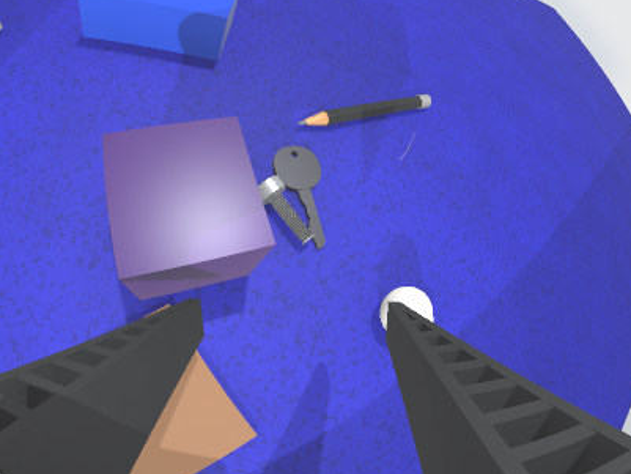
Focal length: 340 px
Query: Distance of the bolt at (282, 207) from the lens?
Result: about 16.5 centimetres
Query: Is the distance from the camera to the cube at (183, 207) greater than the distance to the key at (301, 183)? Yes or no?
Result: no
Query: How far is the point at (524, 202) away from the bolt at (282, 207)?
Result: about 22.4 centimetres
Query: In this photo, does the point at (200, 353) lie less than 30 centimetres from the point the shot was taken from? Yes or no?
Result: yes
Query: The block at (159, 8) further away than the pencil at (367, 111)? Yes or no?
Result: no
